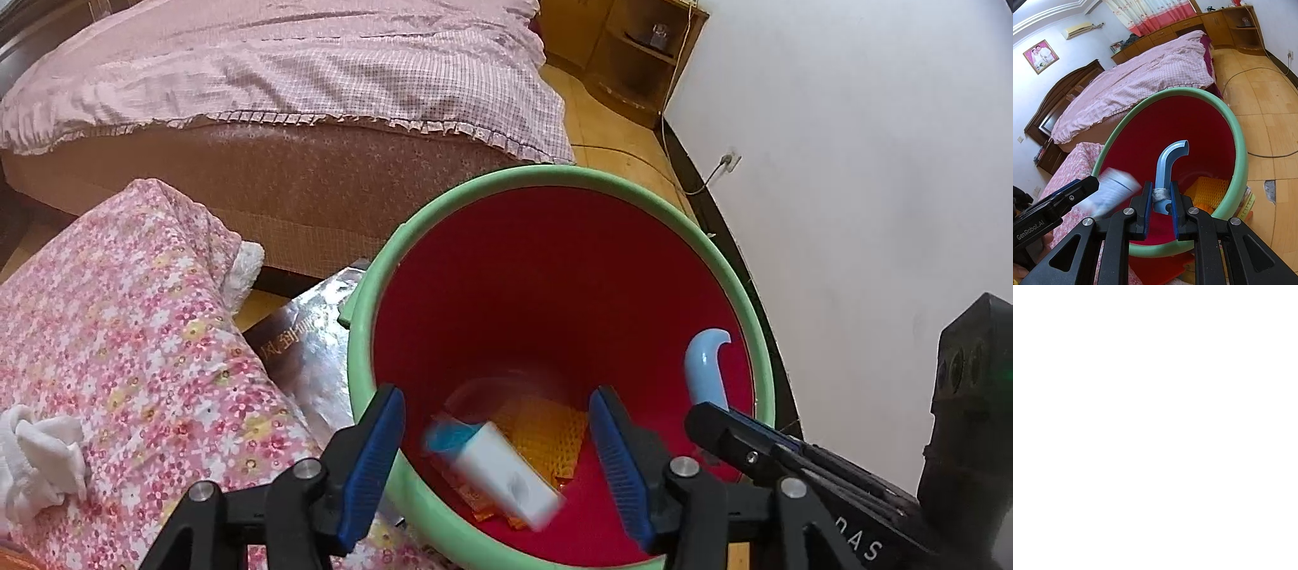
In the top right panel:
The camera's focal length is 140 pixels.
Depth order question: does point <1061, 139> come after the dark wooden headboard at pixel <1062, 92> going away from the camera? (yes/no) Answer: No.
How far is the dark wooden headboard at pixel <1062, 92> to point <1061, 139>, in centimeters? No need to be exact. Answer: 113 cm.
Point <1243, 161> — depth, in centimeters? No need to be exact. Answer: 10 cm.
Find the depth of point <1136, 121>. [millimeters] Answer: 262 mm.
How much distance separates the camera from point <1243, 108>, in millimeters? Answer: 847 mm.
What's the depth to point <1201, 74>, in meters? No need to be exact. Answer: 0.47 m.
